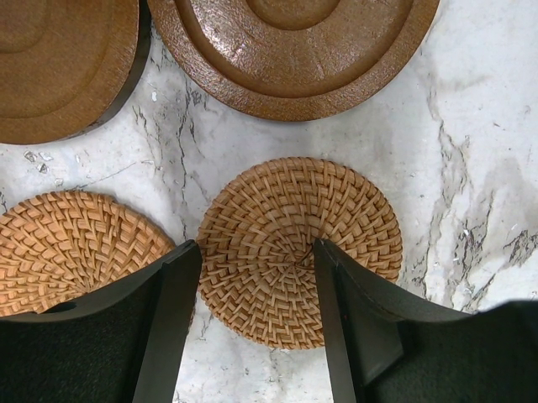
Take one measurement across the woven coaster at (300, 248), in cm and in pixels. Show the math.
True size ~ 9.7 cm
Opposite edges: (217, 316), (369, 181)
Size in the image = sqrt((369 - 217)**2 + (316 - 181)**2) = 203 px
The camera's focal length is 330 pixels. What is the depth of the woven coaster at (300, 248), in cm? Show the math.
Distance from the camera = focal length * true size / size in the image = 330 * 9.7 / 203 = 15.8 cm
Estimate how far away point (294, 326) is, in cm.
16.2
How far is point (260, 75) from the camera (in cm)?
12.9
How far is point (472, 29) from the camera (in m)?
0.131
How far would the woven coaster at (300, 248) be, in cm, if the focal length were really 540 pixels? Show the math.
Distance from the camera = focal length * true size / size in the image = 540 * 9.7 / 203 = 25.8 cm
